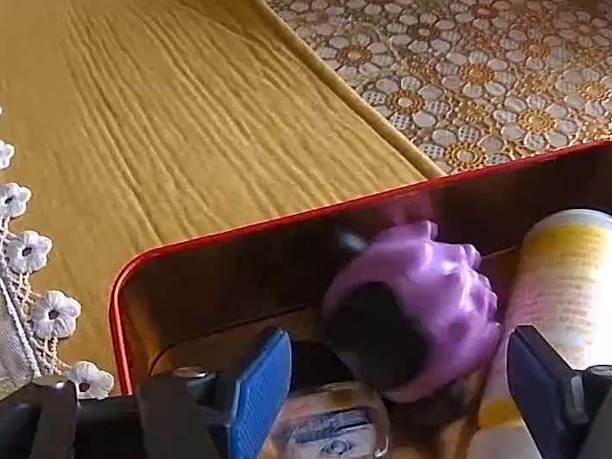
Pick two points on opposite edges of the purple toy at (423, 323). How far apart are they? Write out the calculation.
Physical size ≈ 4.7 cm
Opposite edges: (360, 251), (469, 375)
Size in pixels = √((469 − 360)² + (375 − 251)²) = 165 px
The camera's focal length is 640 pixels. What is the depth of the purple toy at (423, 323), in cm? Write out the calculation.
Depth = focal length × physical size ÷ size in pixels = 640 × 4.7 ÷ 165 = 18.2 cm
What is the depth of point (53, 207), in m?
0.25
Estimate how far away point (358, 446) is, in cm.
17.4
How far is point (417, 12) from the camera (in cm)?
38.3
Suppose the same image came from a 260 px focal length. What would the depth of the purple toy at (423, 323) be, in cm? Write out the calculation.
Depth = focal length × physical size ÷ size in pixels = 260 × 4.7 ÷ 165 = 7.4 cm
